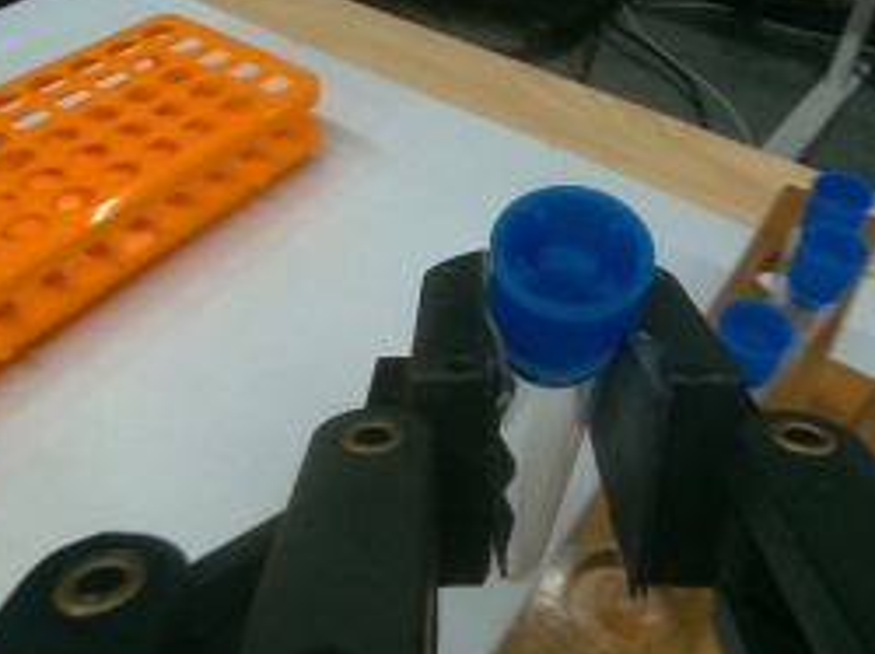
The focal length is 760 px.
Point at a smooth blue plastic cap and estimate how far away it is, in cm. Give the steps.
Position in the image: (827, 264)
Endpoints: (803, 306), (843, 228)
Apparent size = sqrt((843 - 803)**2 + (306 - 228)**2) = 88 px
Real size ~ 2.1 cm
Depth = focal length * real size / apparent size = 760 * 2.1 / 88 = 18.1 cm
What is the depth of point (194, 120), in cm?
35.6
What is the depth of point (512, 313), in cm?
7.1
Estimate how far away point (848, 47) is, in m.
1.532
